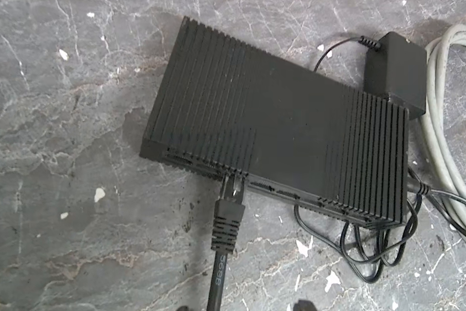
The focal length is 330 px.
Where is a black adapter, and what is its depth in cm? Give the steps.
Location: (395, 76)
Opposite edges: (367, 52), (425, 88)
Size in the image = sqrt((425 - 367)**2 + (88 - 52)**2) = 68 px
Actual size ~ 4.6 cm
Distance = focal length * actual size / size in the image = 330 * 4.6 / 68 = 22.3 cm
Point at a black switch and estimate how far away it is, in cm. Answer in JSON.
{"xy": [276, 128], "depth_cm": 17.2}
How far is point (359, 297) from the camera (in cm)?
19.5
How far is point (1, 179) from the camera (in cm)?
14.5
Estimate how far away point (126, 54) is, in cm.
18.2
